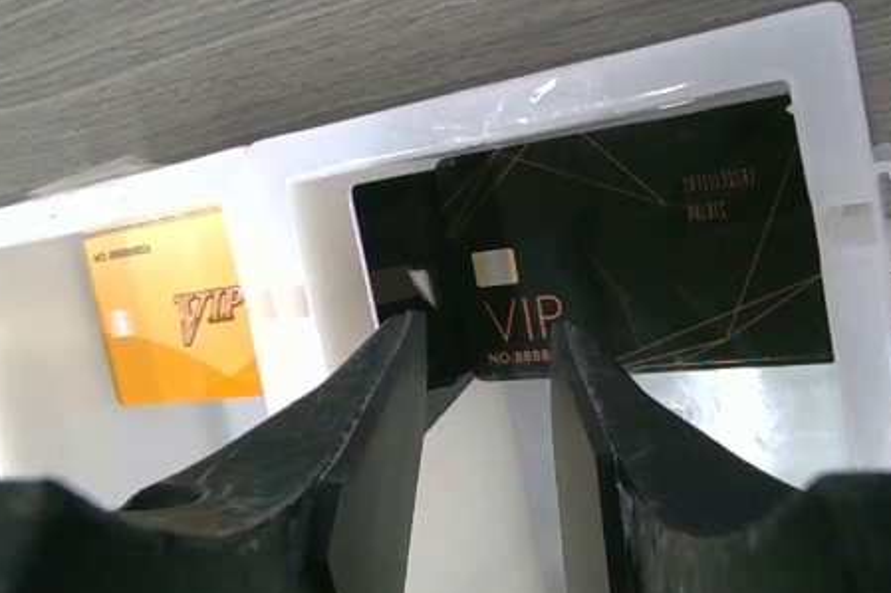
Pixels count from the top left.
[request] Teleop here — fingers closer to the orange VIP card at (161, 262) or the black VIP card at (630, 229)?
[reply] black VIP card
